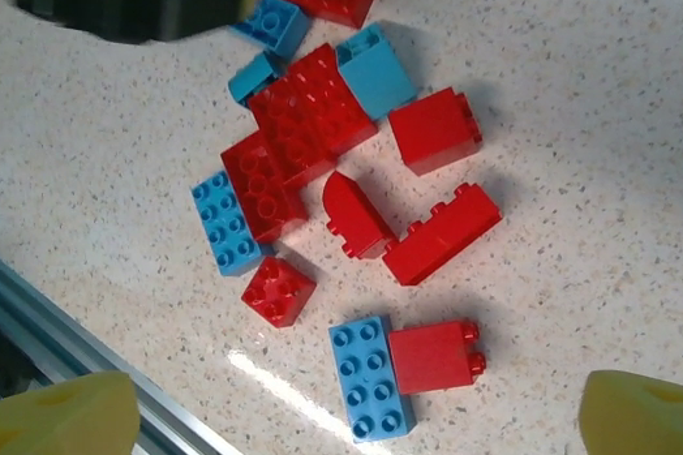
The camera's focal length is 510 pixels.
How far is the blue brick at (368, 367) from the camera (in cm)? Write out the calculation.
True size ≈ 6.1 cm
Edge pixels: (357, 321), (386, 436)
Size in pixels = √((386 - 357)² + (436 - 321)²) = 119 px
Distance = focal length · true size / size in pixels = 510 · 6.1 / 119 = 26.1 cm
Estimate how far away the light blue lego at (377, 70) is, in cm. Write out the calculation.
True size ≈ 3.1 cm
Edge pixels: (350, 87), (397, 59)
Size in pixels = √((397 - 350)² + (87 - 59)²) = 55 px
Distance = focal length · true size / size in pixels = 510 · 3.1 / 55 = 28.7 cm
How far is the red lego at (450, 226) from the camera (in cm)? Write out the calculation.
True size ≈ 6.2 cm
Edge pixels: (393, 273), (487, 196)
Size in pixels = √((487 - 393)² + (273 - 196)²) = 122 px
Distance = focal length · true size / size in pixels = 510 · 6.2 / 122 = 25.9 cm
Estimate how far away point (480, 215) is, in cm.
25.8
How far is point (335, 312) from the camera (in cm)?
31.0
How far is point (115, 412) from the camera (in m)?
0.086
